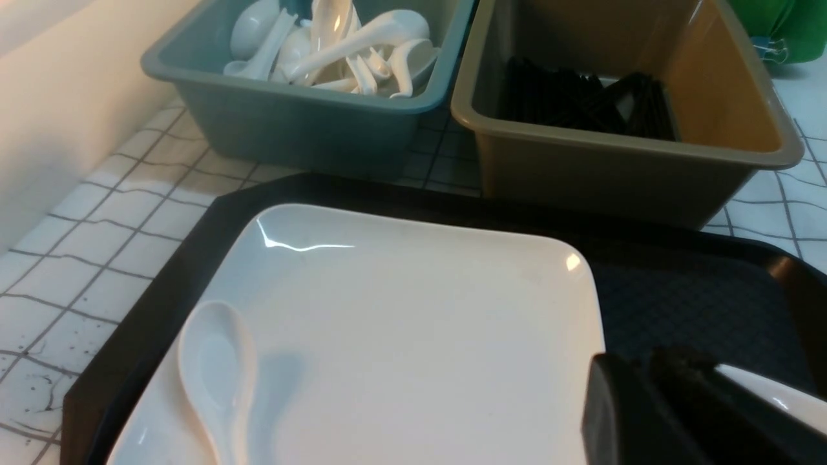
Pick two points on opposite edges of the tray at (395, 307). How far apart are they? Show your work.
Real size ≈ 21.4 cm
Edges: (251, 333), (602, 336)
Size in pixels = √((602 − 251)² + (336 − 333)²) = 351 px
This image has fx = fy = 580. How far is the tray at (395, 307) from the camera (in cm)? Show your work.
Depth = focal length × real size ÷ size in pixels = 580 × 21.4 ÷ 351 = 35.4 cm
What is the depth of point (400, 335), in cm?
36.7
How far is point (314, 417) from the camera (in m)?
0.327
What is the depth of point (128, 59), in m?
0.486
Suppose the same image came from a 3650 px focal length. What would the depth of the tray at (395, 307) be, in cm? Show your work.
Depth = focal length × real size ÷ size in pixels = 3650 × 21.4 ÷ 351 = 222.5 cm
